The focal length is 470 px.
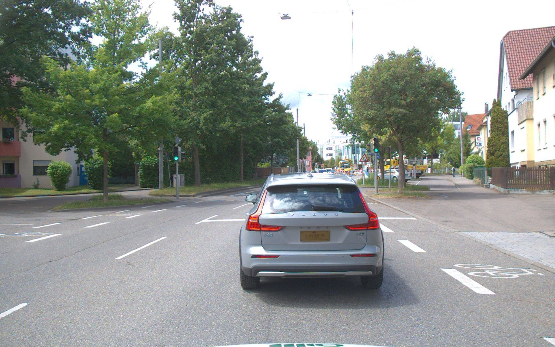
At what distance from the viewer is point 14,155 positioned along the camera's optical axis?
38615 millimetres

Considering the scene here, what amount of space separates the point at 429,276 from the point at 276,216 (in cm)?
284

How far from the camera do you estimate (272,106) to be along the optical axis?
4879 centimetres

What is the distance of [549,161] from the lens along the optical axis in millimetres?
28198

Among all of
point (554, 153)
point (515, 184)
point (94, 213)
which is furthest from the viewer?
point (554, 153)

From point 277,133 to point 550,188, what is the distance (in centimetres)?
2900

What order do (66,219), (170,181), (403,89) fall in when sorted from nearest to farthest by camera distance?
(66,219) < (403,89) < (170,181)

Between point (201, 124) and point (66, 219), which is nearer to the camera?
point (66, 219)

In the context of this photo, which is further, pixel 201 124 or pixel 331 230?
pixel 201 124

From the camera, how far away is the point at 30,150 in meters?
39.6

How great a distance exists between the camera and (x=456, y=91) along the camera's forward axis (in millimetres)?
24613

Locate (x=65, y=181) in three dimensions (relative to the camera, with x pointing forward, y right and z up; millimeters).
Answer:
(37598, -17478, -845)

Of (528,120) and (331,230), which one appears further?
(528,120)

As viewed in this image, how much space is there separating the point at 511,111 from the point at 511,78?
3.81m

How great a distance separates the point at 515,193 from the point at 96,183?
31.1 metres

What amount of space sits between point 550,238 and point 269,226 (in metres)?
8.23

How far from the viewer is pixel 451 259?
824cm

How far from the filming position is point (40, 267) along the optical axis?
8.43 meters

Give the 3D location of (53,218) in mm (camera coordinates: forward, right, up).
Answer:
(18547, -9082, -1814)

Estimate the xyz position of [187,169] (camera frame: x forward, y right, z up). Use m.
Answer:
(46.56, -9.43, 0.16)

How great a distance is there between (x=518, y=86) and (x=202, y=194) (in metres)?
27.3

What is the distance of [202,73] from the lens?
3672 centimetres

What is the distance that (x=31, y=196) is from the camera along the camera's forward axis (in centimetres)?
3429
